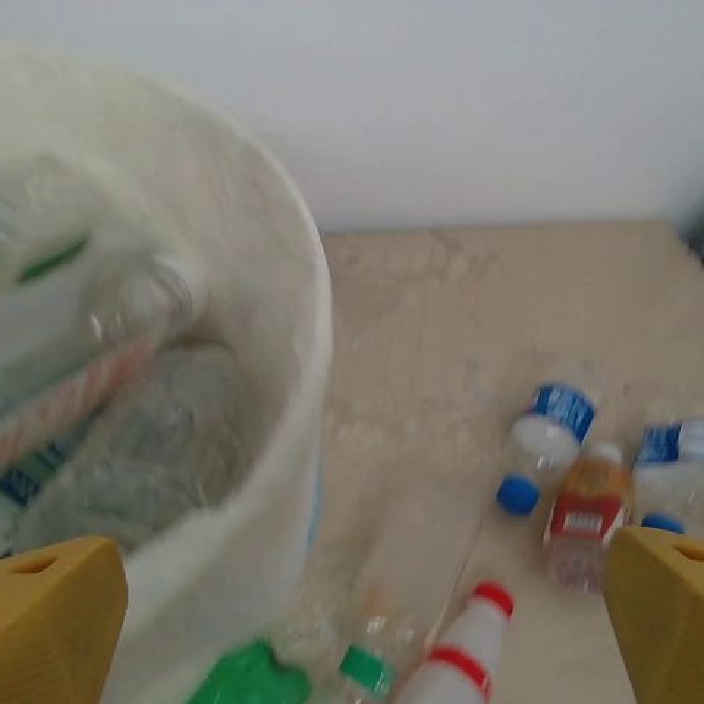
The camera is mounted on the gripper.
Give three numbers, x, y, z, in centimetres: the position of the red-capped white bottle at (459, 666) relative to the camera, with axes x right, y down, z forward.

6.6, 19.9, 35.5

